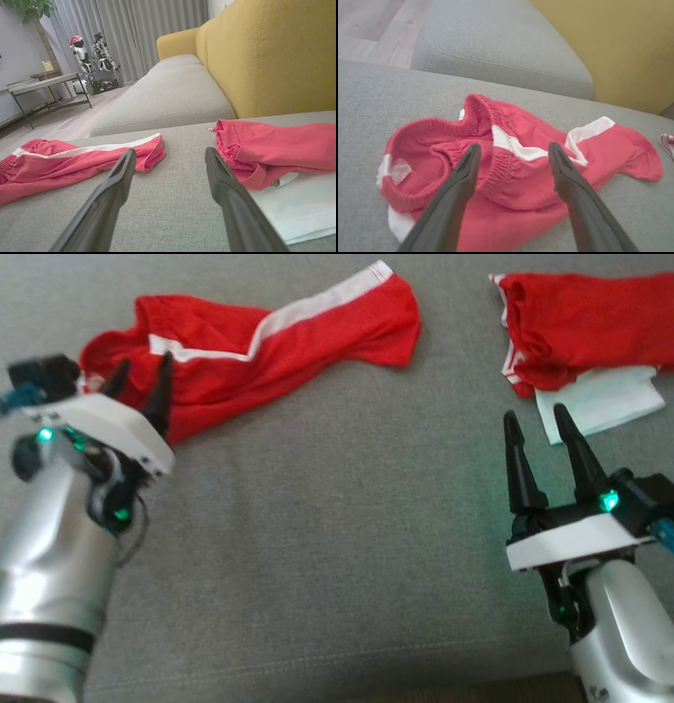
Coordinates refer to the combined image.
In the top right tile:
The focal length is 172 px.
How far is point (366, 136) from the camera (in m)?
0.17
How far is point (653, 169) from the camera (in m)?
0.24
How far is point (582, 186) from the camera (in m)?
0.07
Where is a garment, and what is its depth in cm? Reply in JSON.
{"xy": [605, 147], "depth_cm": 23.9}
